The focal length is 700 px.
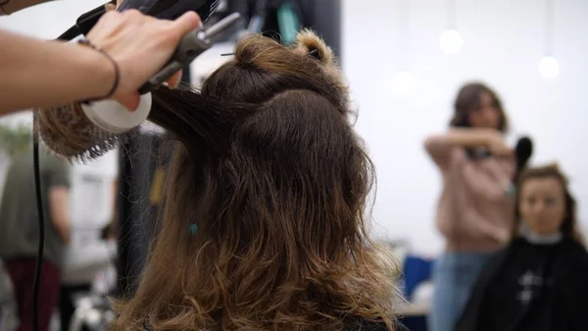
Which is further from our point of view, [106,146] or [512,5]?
[512,5]

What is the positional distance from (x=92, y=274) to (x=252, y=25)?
226 cm

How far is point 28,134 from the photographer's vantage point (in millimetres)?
3582

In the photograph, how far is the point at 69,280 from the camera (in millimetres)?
3643

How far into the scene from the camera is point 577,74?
401 centimetres

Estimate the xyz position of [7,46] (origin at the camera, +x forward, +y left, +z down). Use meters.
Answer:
(0.51, 0.21, -0.09)

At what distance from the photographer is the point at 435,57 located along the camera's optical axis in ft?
14.4

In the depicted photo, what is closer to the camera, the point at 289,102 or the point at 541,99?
the point at 289,102

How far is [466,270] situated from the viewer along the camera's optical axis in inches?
103

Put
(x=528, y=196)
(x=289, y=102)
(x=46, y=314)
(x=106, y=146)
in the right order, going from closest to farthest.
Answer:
(x=106, y=146) < (x=289, y=102) < (x=528, y=196) < (x=46, y=314)

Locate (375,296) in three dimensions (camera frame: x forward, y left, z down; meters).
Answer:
(0.85, -0.10, 0.16)

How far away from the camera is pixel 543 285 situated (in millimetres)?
2525

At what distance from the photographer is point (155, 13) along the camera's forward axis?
70cm

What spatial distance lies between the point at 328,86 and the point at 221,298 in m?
0.29

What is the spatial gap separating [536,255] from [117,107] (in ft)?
7.41

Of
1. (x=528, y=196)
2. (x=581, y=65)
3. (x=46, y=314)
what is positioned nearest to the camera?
(x=528, y=196)

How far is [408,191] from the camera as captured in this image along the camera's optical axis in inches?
174

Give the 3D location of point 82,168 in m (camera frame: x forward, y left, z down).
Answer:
(4.34, 1.30, 0.02)

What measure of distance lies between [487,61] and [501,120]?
5.44ft

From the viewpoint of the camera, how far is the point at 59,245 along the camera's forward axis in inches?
122

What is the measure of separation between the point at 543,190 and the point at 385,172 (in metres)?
1.87

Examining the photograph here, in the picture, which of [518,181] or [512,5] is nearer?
[518,181]

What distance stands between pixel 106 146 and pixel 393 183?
3801 mm
